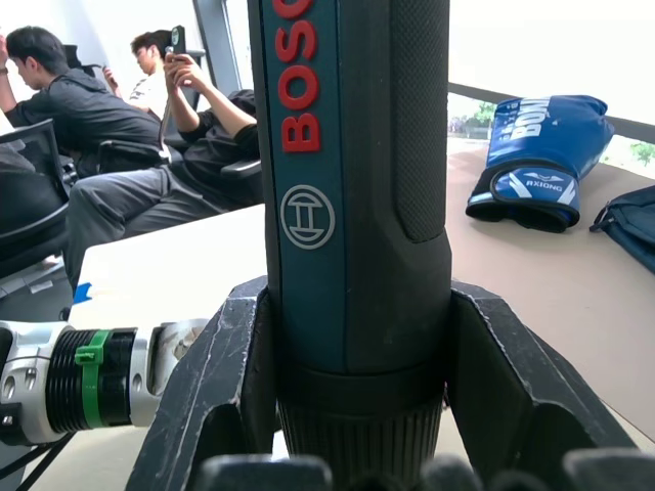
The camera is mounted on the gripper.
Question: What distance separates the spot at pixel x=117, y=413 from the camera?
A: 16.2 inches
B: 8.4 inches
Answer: B: 8.4 inches

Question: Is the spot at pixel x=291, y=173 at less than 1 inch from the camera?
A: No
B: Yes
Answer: A: No

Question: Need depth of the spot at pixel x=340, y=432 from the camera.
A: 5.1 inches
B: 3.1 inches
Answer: B: 3.1 inches

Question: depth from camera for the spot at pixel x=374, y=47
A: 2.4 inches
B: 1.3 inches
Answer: A: 2.4 inches

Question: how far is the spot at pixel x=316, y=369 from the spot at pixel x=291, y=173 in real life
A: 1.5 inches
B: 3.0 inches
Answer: A: 1.5 inches

